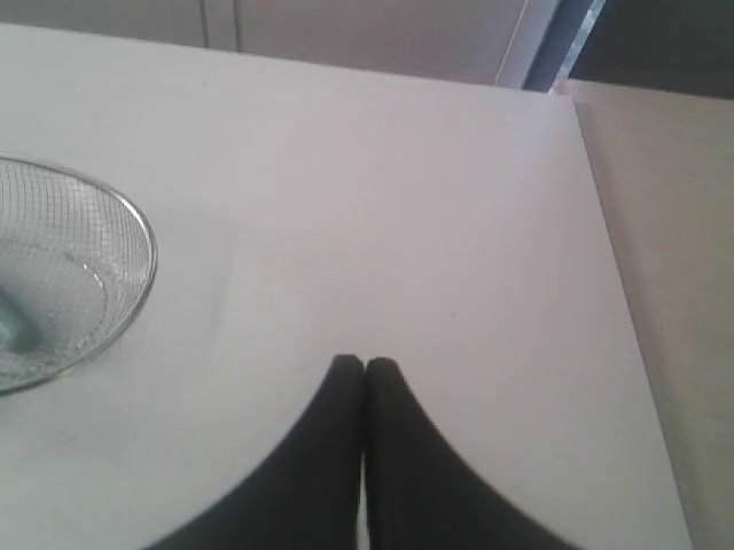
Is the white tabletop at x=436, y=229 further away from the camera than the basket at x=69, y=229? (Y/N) Y.
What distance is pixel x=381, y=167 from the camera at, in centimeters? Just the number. 60.9
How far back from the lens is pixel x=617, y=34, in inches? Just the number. 32.1
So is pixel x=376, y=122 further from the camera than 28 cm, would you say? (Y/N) Y.
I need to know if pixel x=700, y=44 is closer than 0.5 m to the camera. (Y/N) N.
